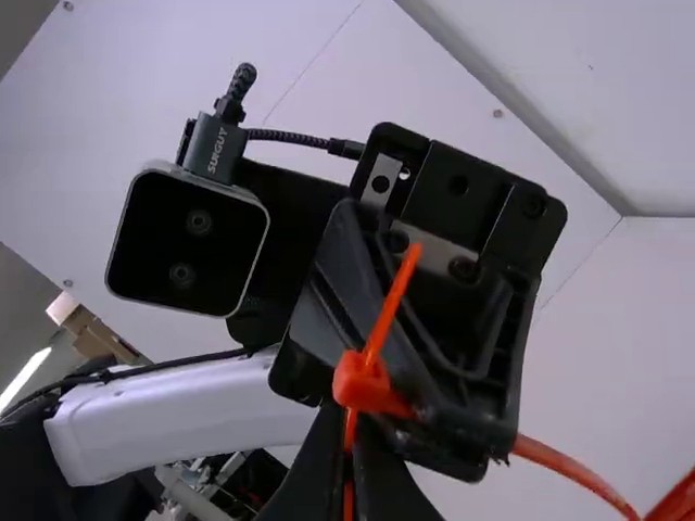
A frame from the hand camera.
Operator: Give the depth of point <3, 139> relative to the camera. (Unit: centimetres) Digits only.
Robot: 73.2
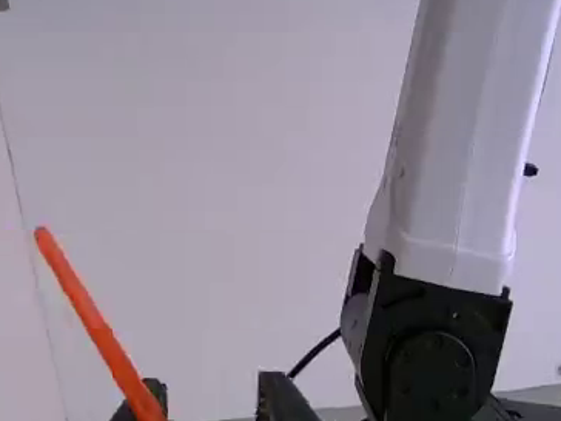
Operator: Give the depth of point <315, 175> relative to the camera. (Unit: centimetres) Digits only.
Robot: 81.4
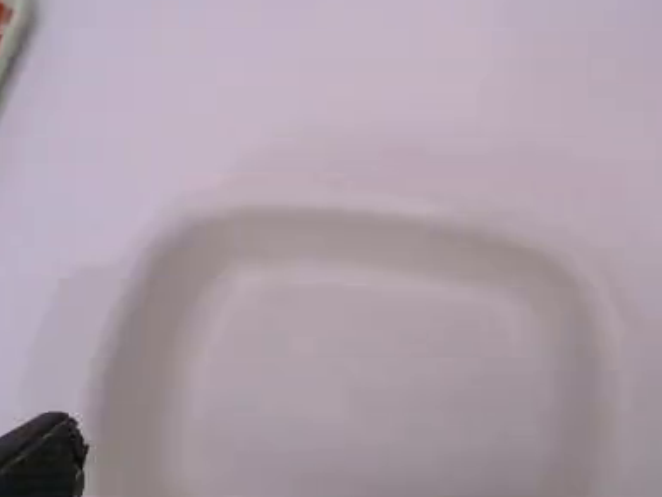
Operator: Give the depth of point <475, 147> relative to the camera. (Unit: centimetres) Digits only.
Robot: 30.9
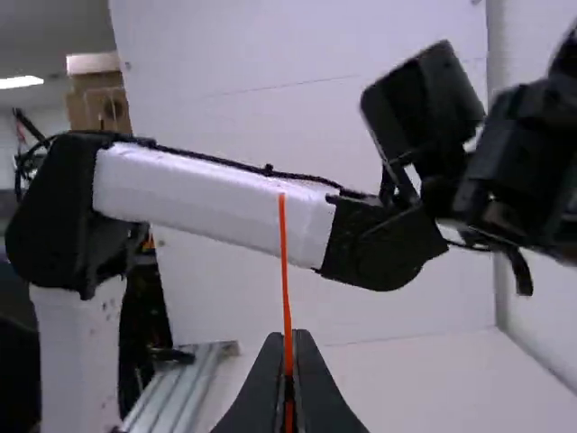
Operator: Give the depth of point <152, 110> relative to the camera. (Unit: centimetres) Digits only.
Robot: 76.7
